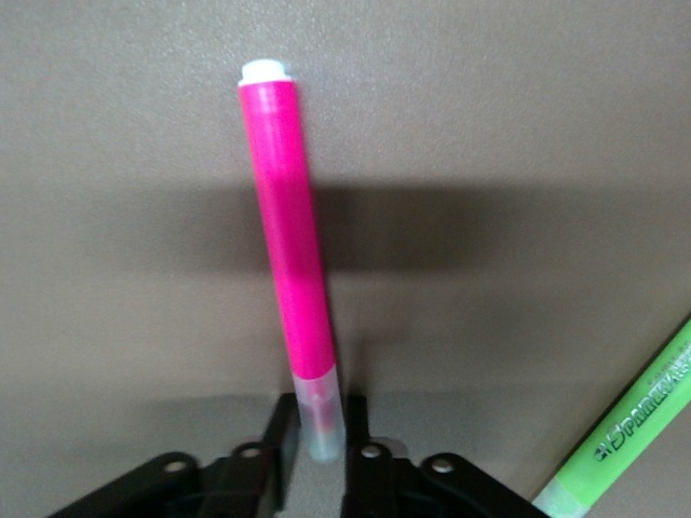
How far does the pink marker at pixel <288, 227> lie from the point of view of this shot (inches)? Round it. 5 inches from the camera.
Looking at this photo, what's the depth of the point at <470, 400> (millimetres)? Its depth is about 158 millimetres.
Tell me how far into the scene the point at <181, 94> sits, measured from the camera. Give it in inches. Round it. Looks like 5 inches.
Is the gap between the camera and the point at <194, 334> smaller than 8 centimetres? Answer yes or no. No
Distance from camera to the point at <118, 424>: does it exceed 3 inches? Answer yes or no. Yes
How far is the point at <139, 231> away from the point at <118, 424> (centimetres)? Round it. approx 8 centimetres
